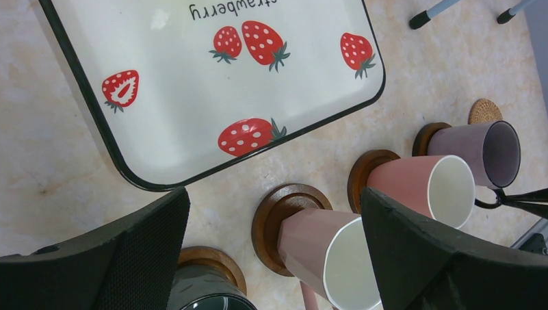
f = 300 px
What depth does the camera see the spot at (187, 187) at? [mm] 307mm
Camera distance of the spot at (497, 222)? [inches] 21.4in
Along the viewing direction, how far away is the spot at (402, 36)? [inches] 17.7in
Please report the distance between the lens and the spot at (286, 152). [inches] 14.1in
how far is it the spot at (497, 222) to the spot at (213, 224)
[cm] 53.3cm
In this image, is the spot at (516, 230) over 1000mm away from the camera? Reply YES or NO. NO
